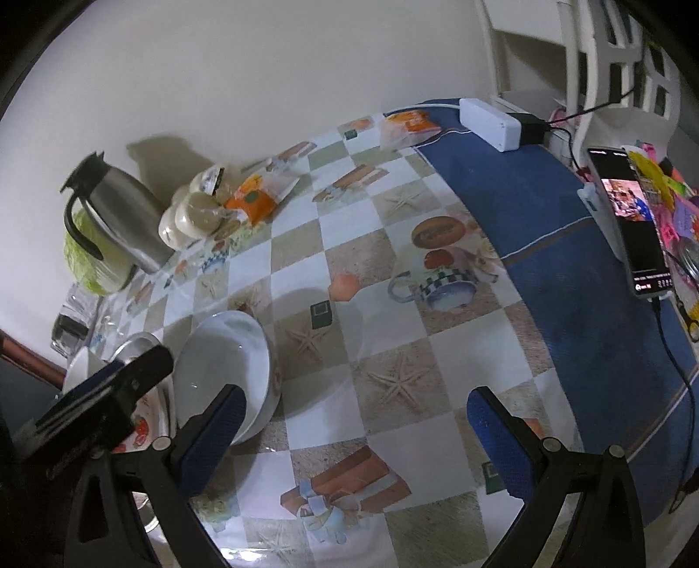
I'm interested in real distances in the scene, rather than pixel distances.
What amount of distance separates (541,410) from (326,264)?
0.768 ft

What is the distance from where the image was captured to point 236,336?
218 millimetres

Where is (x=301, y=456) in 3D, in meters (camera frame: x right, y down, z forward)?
(-0.042, 0.119, 0.189)

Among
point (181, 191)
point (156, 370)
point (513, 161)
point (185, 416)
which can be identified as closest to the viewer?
point (156, 370)

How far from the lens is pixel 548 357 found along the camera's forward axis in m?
0.16

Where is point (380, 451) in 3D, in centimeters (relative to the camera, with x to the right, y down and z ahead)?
(1.9, 10.4, 17.4)

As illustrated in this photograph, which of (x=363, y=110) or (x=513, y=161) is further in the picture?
(x=363, y=110)

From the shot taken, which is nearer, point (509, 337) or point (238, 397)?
point (238, 397)

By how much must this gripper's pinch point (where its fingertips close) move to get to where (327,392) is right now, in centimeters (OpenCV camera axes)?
(-2.2, 3.2, 7.9)

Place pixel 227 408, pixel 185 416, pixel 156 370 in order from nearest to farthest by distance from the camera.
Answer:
pixel 227 408, pixel 156 370, pixel 185 416

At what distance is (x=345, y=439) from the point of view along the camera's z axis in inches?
7.33

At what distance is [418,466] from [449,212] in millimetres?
232

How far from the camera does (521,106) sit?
0.37 m

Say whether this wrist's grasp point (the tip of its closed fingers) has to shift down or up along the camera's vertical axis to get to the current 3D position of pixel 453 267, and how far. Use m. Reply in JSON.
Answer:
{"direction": "up", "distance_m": 0.072}

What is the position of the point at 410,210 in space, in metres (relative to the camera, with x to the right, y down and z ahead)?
(0.059, -0.103, 0.267)

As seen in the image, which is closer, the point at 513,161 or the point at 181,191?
the point at 513,161

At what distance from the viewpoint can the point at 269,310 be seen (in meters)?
0.27

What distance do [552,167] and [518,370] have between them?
278 mm

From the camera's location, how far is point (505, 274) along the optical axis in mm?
204

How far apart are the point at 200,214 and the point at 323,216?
0.21 meters

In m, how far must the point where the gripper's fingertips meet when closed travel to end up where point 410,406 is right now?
0.08

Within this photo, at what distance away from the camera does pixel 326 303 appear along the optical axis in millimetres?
248

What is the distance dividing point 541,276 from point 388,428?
180 mm

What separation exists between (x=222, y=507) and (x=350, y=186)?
0.39 m

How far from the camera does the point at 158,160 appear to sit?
365mm

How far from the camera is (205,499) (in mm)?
187

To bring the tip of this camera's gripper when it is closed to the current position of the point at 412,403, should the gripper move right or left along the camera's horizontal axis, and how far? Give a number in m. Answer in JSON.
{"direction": "right", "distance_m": 0.041}
